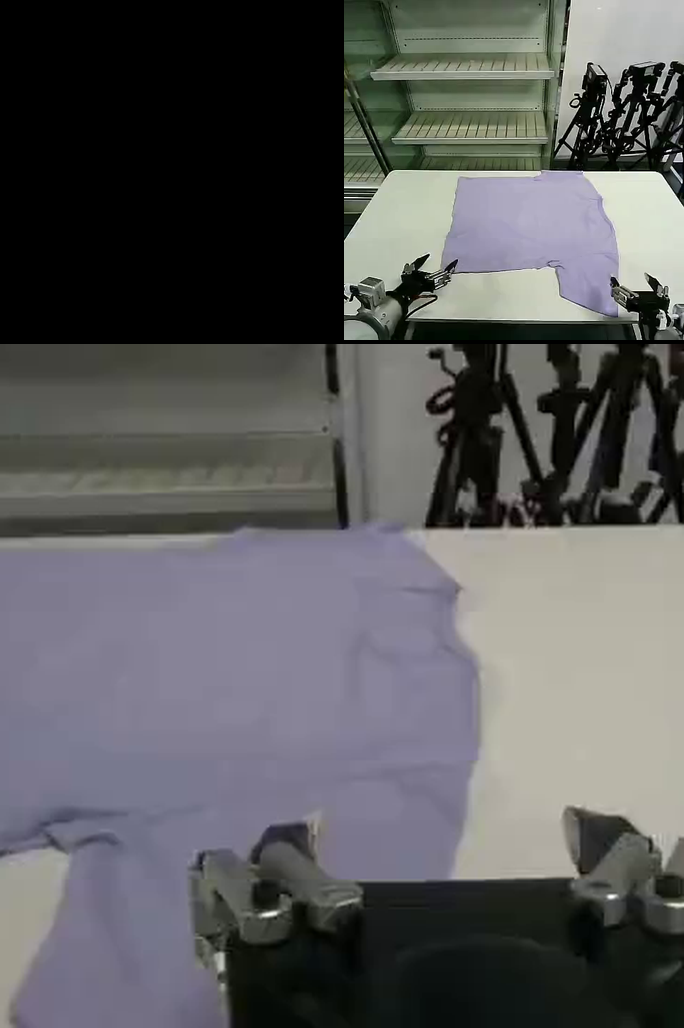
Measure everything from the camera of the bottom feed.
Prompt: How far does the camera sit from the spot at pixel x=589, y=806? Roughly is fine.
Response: Approximately 32 cm.

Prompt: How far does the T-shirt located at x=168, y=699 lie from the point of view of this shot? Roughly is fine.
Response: Estimated at 43 cm.

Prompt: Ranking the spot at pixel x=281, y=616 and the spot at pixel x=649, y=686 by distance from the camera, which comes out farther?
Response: The spot at pixel x=281, y=616 is further away.

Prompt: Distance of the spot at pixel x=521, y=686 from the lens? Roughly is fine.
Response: Looks like 42 cm.

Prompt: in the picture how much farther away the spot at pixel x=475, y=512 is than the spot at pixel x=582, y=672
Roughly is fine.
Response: Estimated 67 cm.

